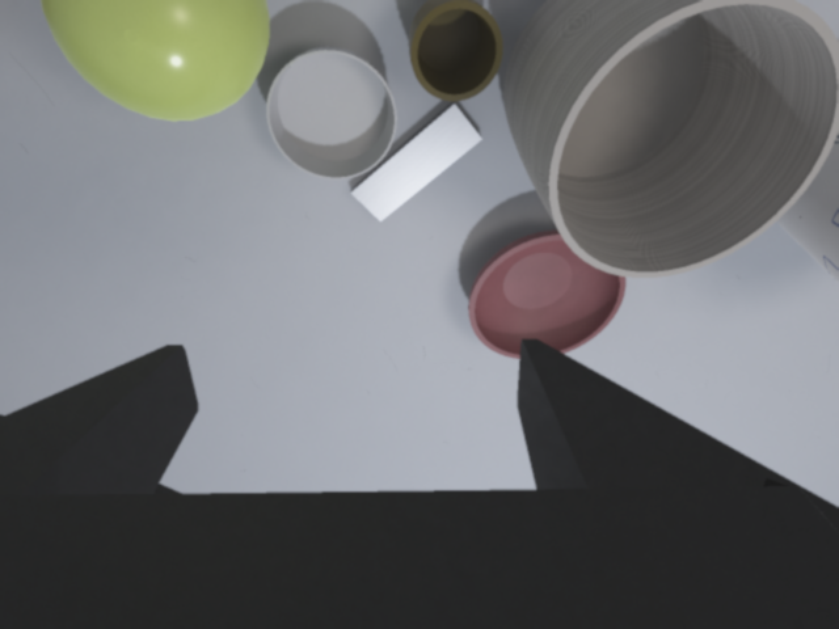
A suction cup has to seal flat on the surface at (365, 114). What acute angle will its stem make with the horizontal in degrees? 90 degrees
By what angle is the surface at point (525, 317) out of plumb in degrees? 66 degrees
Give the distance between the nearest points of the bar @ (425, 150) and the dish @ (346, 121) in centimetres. 0.8 centimetres
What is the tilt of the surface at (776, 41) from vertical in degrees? 1 degree
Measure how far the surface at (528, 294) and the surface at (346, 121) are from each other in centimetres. 14.0 centimetres
